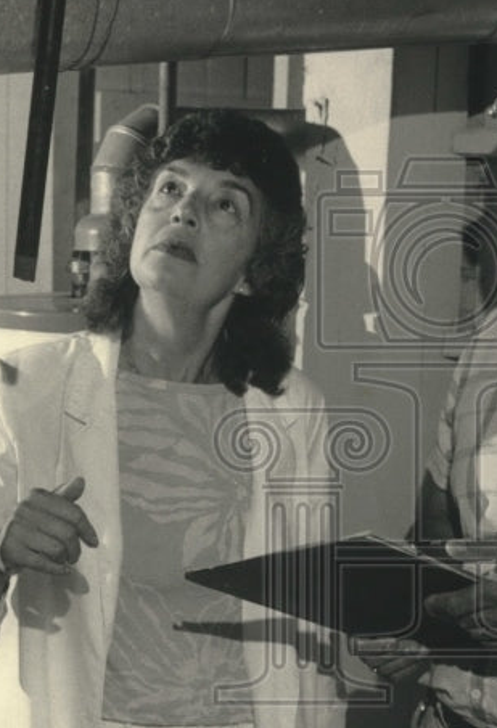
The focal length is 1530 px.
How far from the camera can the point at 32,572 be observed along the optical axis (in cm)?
187

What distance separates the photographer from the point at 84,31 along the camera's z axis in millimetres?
1909

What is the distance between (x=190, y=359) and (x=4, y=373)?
25cm

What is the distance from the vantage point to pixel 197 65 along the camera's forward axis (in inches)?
101

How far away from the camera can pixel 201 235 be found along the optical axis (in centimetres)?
199

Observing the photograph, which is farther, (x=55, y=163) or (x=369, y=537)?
(x=55, y=163)

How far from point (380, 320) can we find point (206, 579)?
33.9 inches

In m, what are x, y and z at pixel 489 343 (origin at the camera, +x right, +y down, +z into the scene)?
(0.31, -0.03, 1.99)

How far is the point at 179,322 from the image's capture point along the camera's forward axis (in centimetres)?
201

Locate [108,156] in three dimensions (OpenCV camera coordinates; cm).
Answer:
(-21, -30, 225)

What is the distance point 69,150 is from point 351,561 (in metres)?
1.00

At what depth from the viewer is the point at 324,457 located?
211 centimetres

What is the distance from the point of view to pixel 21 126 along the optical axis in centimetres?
223

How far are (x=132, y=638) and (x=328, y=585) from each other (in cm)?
29

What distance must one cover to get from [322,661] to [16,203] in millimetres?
797

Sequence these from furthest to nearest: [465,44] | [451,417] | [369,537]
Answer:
[465,44] > [451,417] > [369,537]

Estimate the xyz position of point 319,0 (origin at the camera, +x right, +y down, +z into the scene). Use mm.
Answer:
(96, -494, 2115)

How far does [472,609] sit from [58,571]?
0.46 m

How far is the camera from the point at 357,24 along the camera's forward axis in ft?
7.15

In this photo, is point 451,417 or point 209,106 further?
point 209,106

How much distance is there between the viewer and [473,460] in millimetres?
1951

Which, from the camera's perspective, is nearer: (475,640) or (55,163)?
(475,640)

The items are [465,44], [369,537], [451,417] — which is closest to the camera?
[369,537]
